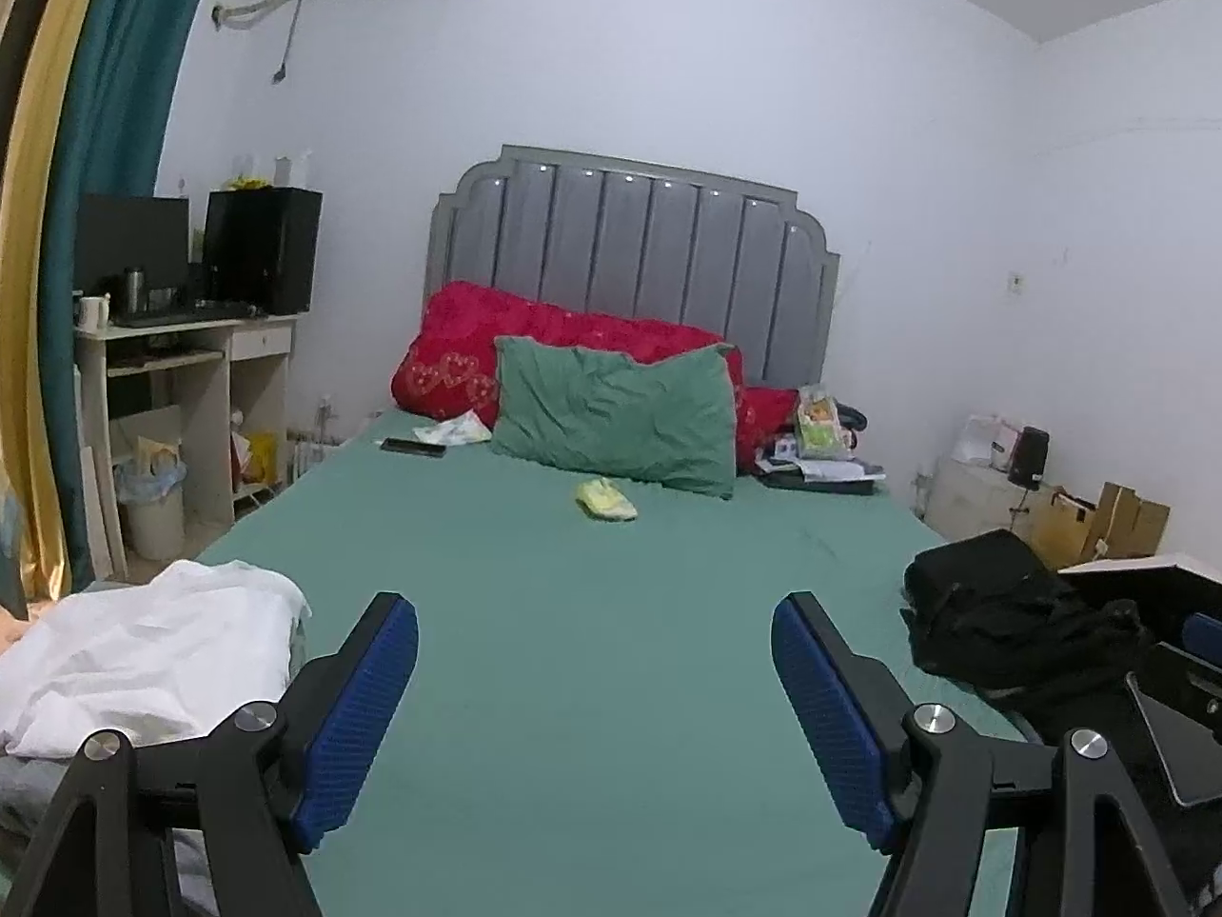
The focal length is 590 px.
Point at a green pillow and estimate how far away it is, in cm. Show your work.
Pixel: (617, 415)
Edges: (499, 409), (735, 422)
Apparent size = √((735 − 499)² + (422 − 409)²) = 236 px
Actual size ≈ 59.1 cm
Depth = focal length × actual size ÷ apparent size = 590 × 59.1 ÷ 236 = 147.8 cm
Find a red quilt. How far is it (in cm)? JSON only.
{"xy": [460, 353], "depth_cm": 157.3}
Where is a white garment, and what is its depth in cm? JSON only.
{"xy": [146, 658], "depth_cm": 30.4}
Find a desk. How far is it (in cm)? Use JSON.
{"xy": [174, 391], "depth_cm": 159.9}
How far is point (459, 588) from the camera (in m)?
0.790
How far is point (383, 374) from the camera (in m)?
2.017
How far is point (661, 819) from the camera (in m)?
0.441
